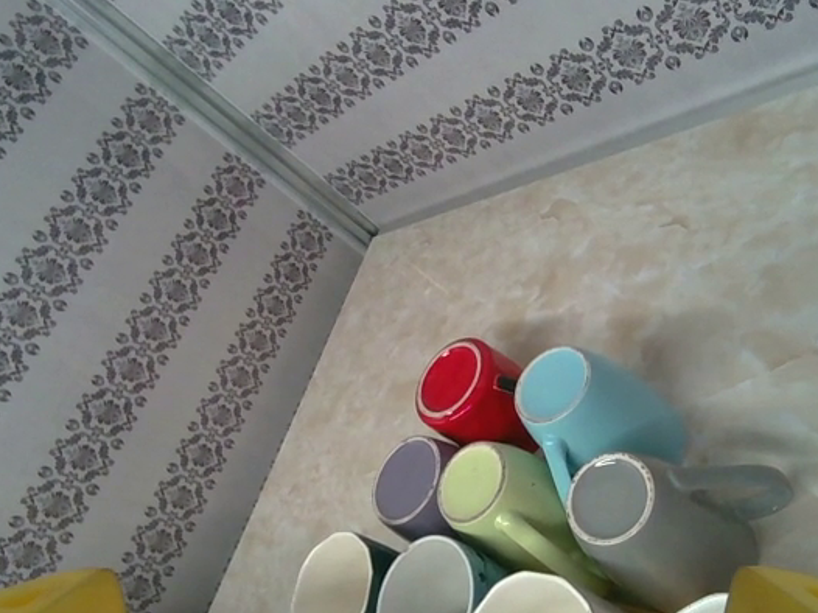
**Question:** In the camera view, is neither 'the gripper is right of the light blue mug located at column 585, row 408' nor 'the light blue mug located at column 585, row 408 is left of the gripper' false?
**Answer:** no

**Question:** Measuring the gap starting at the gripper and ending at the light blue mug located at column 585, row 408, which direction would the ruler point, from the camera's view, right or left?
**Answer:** right

